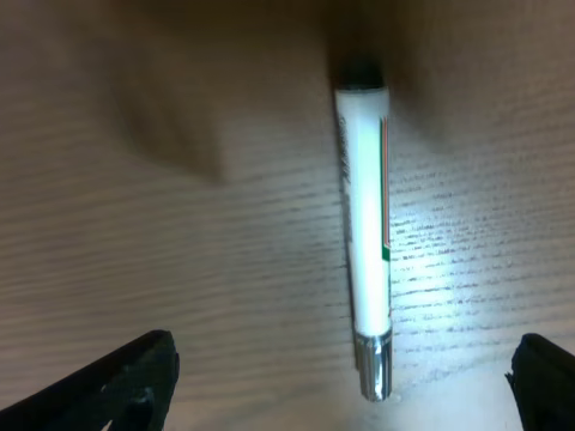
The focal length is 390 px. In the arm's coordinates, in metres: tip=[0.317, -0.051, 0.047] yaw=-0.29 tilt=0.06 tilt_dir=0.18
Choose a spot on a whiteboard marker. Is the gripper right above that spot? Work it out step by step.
Whiteboard marker: pixel (361, 95)
Going straight down, the gripper lands at: (332, 241)
Error right in the picture ≈ 0.008 m
Error up in the picture ≈ 0.056 m
Picture right, in the arm's axes = (cos(yaw), sin(yaw)) = (cos(-0.29), sin(-0.29)) = (0.958, -0.286)
Picture up, in the arm's axes = (-sin(yaw), cos(yaw)) = (0.286, 0.958)
Move = error right × picture right + error up × picture up = 0.008 × (0.958, -0.286) + 0.056 × (0.286, 0.958) = (0.024, 0.051) m
Goal = tip + move = (0.317, -0.051) + (0.024, 0.051) = (0.341, 0.000) m
Distance to move = √(0.024² + 0.051²) = 0.056 m
Lined up (within 0.02 m)? 0.056 ≥ 0.02, so no
